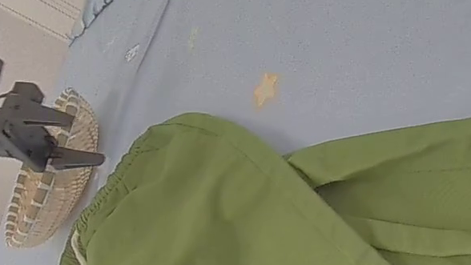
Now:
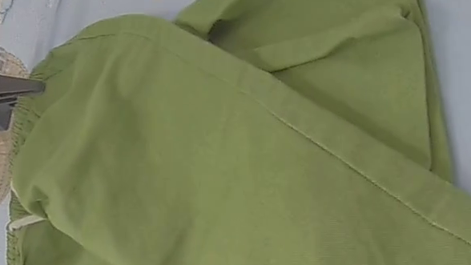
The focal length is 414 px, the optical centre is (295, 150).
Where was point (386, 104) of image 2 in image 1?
out of view
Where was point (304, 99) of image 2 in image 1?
out of view
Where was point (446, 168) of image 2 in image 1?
out of view
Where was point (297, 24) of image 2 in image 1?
[418, 214]
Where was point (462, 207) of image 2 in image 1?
out of view
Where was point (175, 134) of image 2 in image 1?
out of view
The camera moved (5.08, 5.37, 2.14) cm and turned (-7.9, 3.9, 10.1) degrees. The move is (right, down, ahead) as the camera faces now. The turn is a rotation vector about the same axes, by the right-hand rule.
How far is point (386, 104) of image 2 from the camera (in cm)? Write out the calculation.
Same point in image 1: out of view, so can't triangulate
Depth ≈ 15.6 cm
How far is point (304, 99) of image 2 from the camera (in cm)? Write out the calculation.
Same point in image 1: out of view, so can't triangulate
Depth ≈ 17.9 cm
